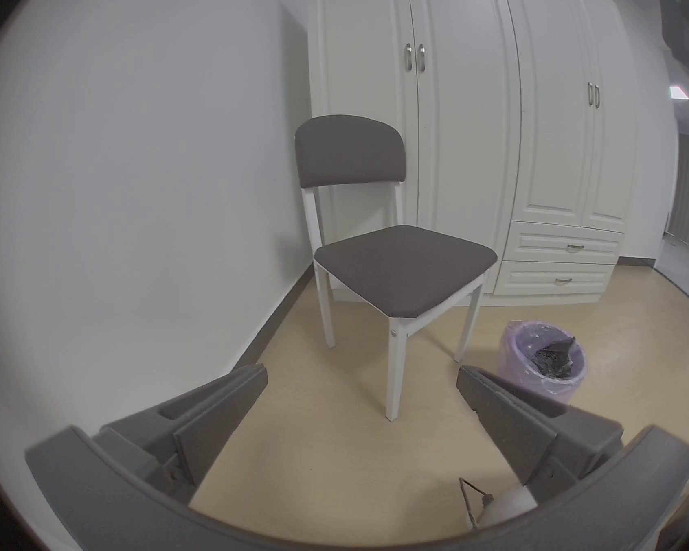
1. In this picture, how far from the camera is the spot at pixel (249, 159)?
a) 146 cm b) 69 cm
b
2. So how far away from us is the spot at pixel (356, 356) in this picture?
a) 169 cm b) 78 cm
b
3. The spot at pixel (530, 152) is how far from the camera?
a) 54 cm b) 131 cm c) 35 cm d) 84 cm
a
